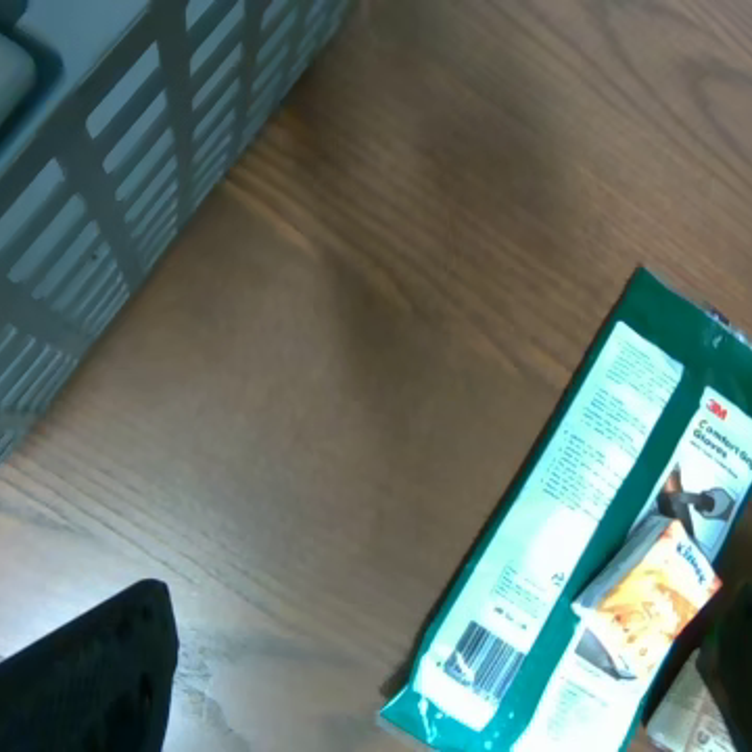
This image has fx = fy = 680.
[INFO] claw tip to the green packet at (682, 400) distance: 0.351 m.
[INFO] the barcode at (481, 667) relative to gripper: Right: 0.016 m; down: 0.224 m; forward: 0.185 m.
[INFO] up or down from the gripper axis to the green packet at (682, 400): Down.
